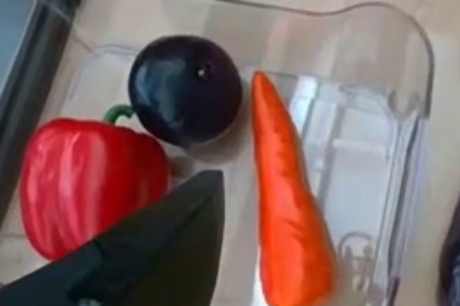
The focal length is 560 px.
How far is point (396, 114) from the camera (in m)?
0.354
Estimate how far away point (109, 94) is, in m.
0.385
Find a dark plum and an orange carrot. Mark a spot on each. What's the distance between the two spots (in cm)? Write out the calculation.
Dark plum: pixel (184, 89), depth ≈ 31.5 cm
Orange carrot: pixel (286, 199), depth ≈ 31.5 cm
Difference across the image ≈ 8.5 cm
Depth difference = 31.5 − 31.5 = 0.0 cm
Distance = √(difference across the image² + depth difference²) = √(8.5² + 0.0²) = 8.5 cm
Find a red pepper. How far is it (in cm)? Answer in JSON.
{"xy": [89, 180], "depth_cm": 29.4}
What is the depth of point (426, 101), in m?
0.354
